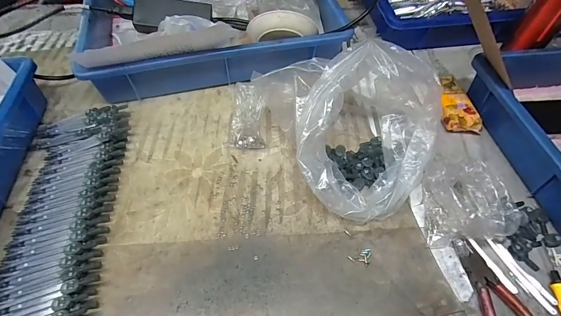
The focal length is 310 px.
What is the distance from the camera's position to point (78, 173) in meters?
0.414

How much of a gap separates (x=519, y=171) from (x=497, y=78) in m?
0.133

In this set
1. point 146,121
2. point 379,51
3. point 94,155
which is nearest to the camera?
point 379,51

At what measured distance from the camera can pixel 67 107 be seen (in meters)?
0.499

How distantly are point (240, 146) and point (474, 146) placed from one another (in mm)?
352

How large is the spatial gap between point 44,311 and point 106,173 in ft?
0.555

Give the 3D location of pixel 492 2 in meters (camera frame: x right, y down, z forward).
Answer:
(0.394, -0.288, 0.578)

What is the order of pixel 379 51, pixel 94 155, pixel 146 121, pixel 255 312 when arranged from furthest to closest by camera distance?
pixel 146 121 → pixel 94 155 → pixel 379 51 → pixel 255 312

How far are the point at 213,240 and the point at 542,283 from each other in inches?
14.93

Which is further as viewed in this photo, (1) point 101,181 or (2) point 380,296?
(1) point 101,181

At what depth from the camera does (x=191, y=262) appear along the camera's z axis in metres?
0.363

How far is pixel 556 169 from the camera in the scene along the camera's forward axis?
36.1 centimetres

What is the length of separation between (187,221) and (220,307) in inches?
4.48

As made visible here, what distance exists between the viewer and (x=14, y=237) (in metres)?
0.371

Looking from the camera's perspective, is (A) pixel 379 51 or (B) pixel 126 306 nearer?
(B) pixel 126 306

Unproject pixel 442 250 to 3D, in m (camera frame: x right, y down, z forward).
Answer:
(0.195, 0.111, 0.375)

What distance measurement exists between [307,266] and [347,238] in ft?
0.201

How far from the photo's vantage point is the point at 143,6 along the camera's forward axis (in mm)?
511

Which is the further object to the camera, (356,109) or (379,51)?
(356,109)

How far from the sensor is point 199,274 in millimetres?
354

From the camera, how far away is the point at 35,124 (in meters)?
0.462

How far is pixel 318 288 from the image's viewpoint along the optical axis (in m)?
0.347

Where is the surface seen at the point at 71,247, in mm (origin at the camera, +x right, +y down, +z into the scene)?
(-236, 101, 352)
